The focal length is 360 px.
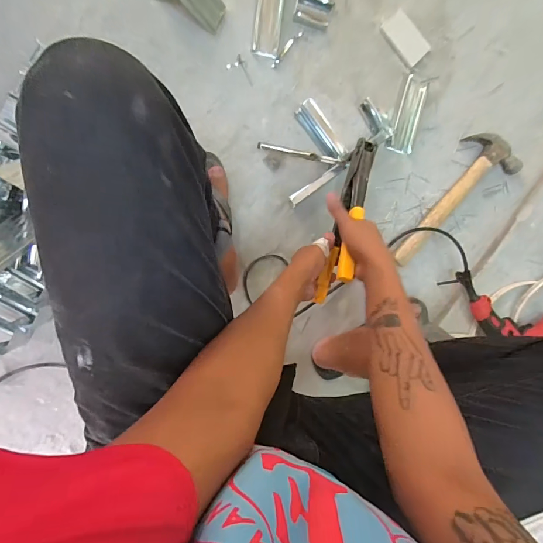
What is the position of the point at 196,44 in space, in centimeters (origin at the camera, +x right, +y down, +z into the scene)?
(-13.4, -40.7, 63.8)

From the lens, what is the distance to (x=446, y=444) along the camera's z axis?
0.329 metres

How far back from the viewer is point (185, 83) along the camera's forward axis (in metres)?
0.644

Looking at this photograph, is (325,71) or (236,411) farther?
(325,71)

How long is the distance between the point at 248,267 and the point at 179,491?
54.5 centimetres

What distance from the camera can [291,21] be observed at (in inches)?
24.97

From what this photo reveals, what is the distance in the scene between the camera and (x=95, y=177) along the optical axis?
0.218m

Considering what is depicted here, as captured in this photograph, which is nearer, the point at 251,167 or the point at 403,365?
the point at 403,365

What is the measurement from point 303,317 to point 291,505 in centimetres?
54.4

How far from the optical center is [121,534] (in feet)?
0.484

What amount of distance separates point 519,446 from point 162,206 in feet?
1.451

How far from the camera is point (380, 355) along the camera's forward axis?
41.0 centimetres

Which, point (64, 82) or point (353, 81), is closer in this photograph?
point (64, 82)

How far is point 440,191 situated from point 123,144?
0.665m

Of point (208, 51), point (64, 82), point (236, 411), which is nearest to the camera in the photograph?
point (64, 82)

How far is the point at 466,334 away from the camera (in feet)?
2.384

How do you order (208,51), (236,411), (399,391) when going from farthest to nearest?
(208,51), (399,391), (236,411)

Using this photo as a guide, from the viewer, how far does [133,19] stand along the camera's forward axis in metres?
0.621

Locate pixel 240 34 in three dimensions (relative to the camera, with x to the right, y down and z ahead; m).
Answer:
(-0.056, -0.420, 0.632)

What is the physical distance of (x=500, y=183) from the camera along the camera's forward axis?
0.729 m

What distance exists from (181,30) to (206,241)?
1.750ft

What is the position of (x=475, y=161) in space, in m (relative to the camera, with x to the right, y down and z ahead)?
(0.410, -0.221, 0.715)

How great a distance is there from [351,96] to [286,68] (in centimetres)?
13.3
